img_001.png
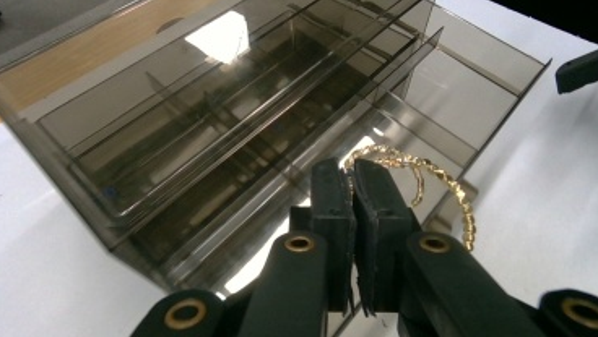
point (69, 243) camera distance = 24 cm.
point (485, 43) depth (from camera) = 22 cm.
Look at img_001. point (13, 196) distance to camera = 26 cm.
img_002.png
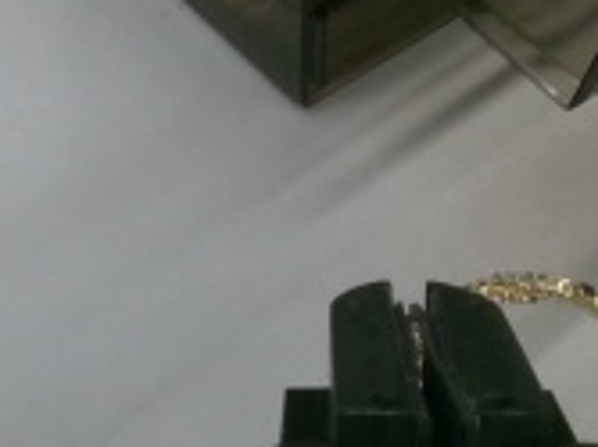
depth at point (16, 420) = 19 cm.
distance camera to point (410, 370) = 8 cm.
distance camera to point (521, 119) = 24 cm.
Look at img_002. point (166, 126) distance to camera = 24 cm.
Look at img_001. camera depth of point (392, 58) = 23 cm.
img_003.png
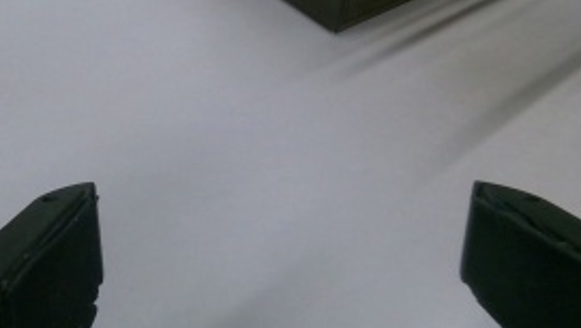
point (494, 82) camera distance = 26 cm.
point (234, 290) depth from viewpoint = 16 cm.
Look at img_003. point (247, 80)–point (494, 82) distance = 13 cm.
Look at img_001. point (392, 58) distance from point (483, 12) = 22 cm.
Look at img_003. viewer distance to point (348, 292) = 17 cm.
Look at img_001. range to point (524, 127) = 29 cm.
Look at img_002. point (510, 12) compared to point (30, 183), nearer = Point (510, 12).
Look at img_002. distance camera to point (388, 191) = 23 cm.
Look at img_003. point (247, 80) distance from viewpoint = 24 cm.
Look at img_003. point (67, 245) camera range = 8 cm.
